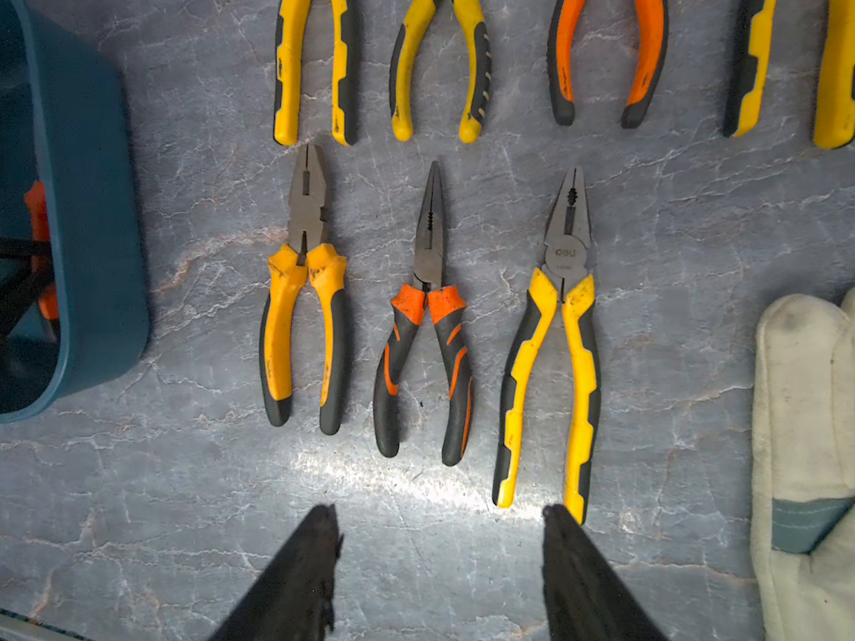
**Question:** If I wanted my jaws lined up with the orange pliers @ <653, 11>, how far would I slide sideways (centimeters)? Return JSON. Positive means right.
**Answer:** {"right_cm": 10.6}

**Question:** What is the projected distance from the fingertips to the laid-out pliers @ <563, 279> along the approach direction (centimeters)? Return JSON.
**Answer:** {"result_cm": 13.7}

**Question:** Left or right: where is the laid-out pliers @ <563, 279> relative to the jaws? Return JSON.
**Answer:** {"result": "right"}

**Question:** Suppose you drive the end effector forward by 40 cm. Would you still come up short of the orange pliers @ <653, 11>? Return JSON.
**Answer:** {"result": false}

**Question:** In the hand cam, gripper up or down to aim squarely at the orange pliers @ <653, 11>? Return JSON.
**Answer:** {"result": "up"}

